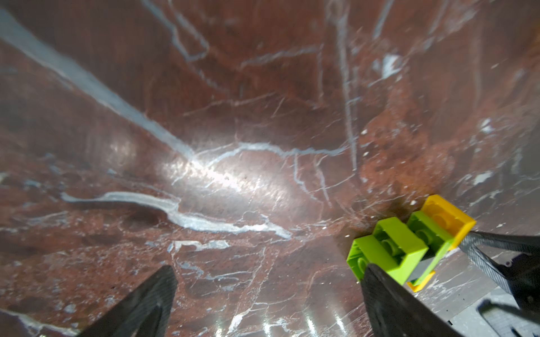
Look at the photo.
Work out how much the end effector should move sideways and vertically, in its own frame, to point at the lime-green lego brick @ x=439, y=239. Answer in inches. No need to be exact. right by 5 and down by 1
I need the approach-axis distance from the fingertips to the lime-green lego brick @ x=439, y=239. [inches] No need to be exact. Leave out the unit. 2
